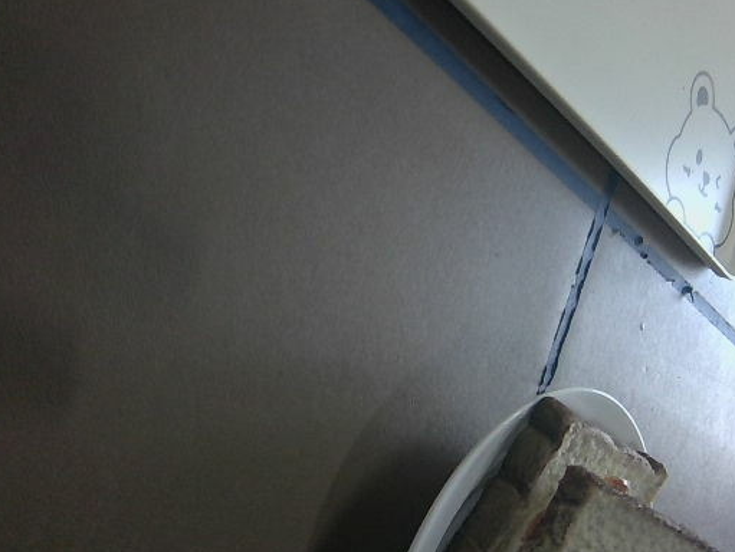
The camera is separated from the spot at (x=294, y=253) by 23.3 centimetres.
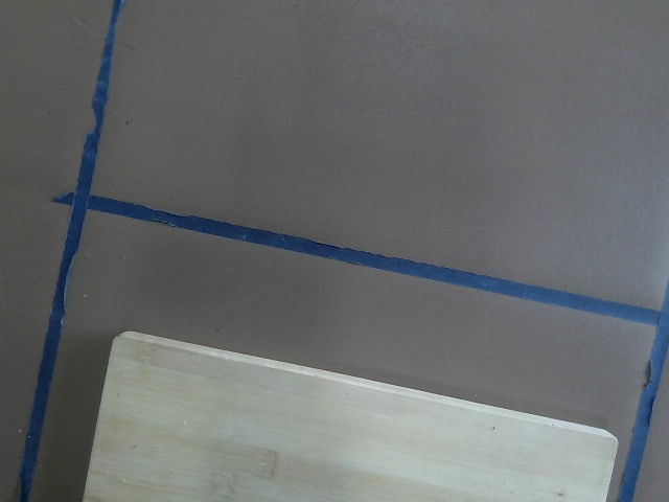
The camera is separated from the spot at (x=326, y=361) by 32.8 centimetres.
